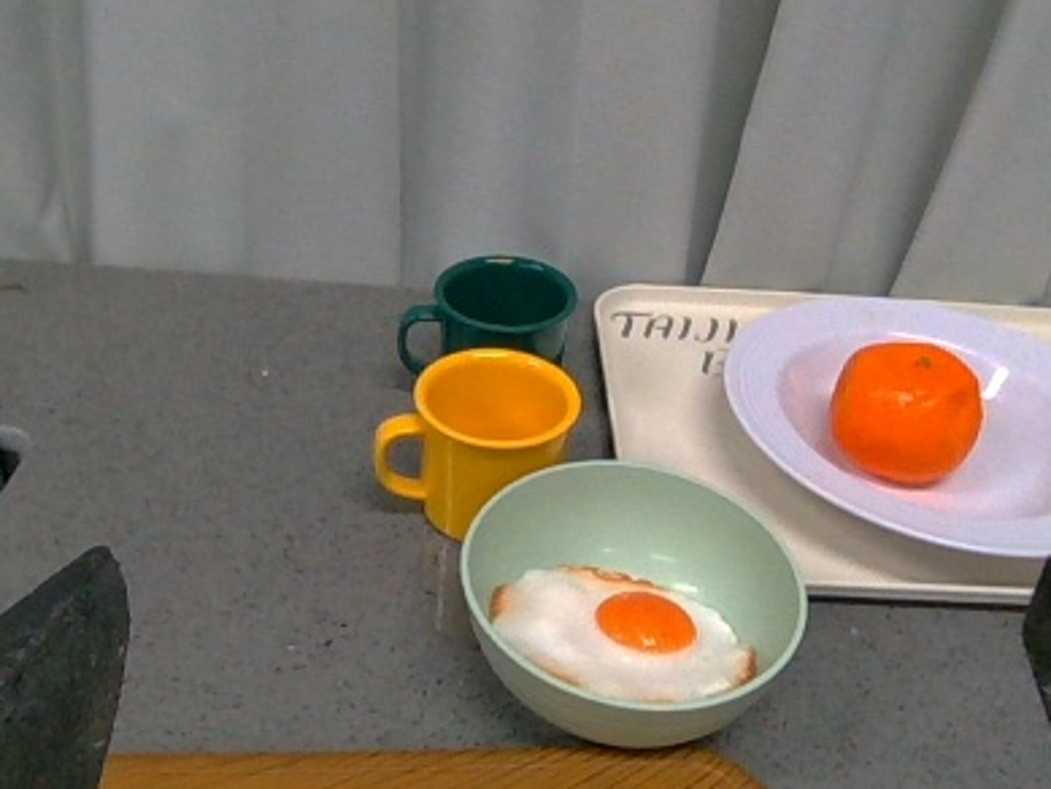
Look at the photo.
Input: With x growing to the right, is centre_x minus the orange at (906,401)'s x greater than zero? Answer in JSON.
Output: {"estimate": "no"}
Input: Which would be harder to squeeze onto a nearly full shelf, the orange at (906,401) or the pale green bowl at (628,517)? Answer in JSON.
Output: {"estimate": "the pale green bowl"}
